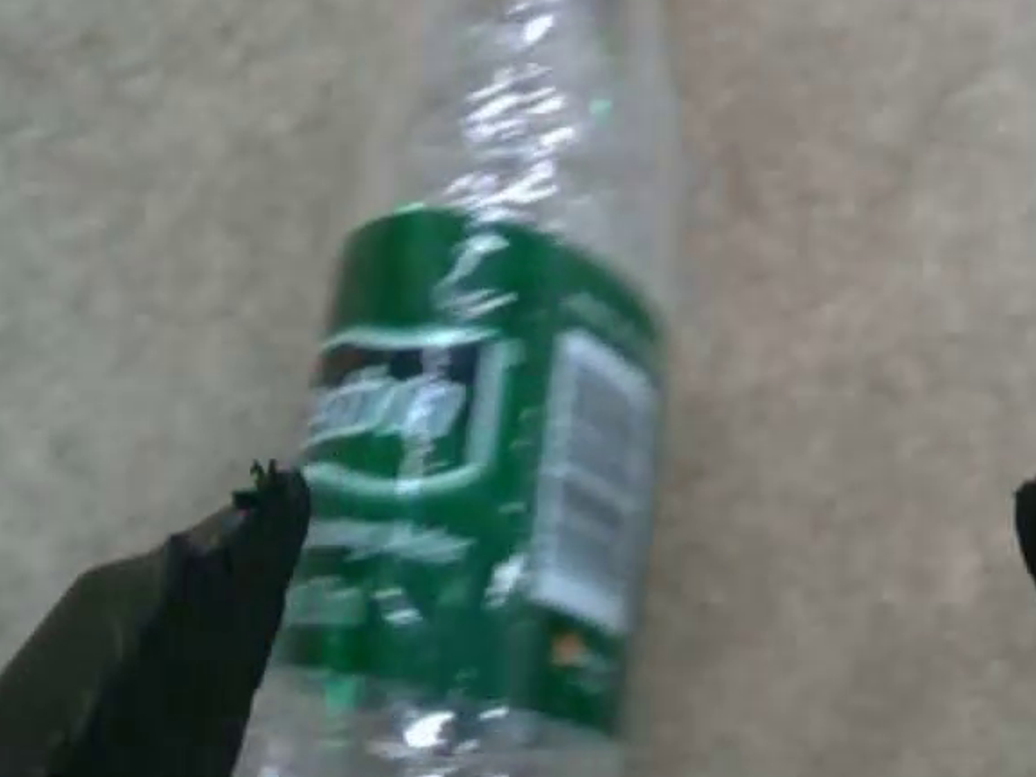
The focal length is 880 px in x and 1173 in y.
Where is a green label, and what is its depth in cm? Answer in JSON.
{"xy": [479, 454], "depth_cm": 13.8}
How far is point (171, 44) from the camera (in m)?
0.18
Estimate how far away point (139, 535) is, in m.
0.17
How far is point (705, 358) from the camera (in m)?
0.20
